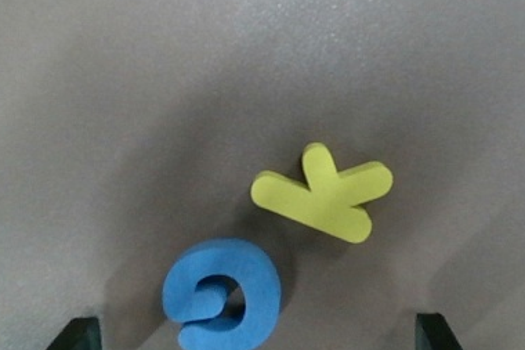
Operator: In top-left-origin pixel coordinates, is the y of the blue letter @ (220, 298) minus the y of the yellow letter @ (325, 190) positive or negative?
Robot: positive
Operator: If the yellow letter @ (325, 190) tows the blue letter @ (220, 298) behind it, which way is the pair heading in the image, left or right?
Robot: right
